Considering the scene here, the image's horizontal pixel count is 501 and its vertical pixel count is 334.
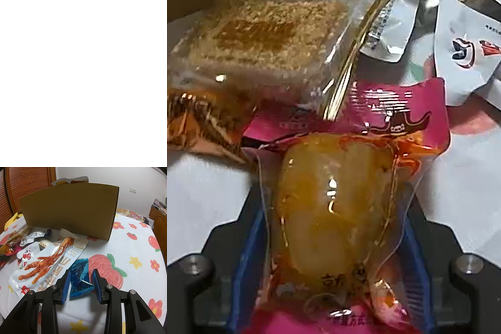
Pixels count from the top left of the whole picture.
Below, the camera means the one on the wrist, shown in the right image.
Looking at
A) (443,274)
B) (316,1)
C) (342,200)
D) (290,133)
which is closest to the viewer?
(443,274)

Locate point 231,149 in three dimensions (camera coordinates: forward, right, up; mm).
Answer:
(140, -40, 6)

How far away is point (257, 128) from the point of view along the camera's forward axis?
0.411 feet

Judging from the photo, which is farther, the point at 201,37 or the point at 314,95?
the point at 201,37

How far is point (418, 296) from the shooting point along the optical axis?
3.11 inches

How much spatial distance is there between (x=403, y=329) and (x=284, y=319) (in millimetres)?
35

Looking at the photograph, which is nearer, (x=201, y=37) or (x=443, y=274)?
(x=443, y=274)

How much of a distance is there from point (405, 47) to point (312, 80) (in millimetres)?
57

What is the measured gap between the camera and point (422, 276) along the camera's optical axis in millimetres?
80

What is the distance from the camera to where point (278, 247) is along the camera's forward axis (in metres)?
0.102

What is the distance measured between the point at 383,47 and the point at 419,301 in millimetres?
112

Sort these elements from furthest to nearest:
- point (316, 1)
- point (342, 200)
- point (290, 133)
point (316, 1) → point (290, 133) → point (342, 200)

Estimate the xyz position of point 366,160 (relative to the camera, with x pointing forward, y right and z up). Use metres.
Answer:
(0.106, 0.009, 0.002)

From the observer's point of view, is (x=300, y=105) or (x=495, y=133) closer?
(x=300, y=105)

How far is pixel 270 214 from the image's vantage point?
0.106m

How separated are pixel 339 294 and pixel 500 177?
0.277 feet

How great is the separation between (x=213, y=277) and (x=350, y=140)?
55 mm

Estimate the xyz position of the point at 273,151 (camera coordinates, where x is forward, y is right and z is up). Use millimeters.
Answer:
(122, -20, 5)

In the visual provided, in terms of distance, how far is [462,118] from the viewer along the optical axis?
0.508ft

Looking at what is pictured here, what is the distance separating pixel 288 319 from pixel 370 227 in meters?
0.038

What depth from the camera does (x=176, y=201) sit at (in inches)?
5.46

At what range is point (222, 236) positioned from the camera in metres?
0.091

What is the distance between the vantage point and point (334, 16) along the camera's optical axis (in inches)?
5.39
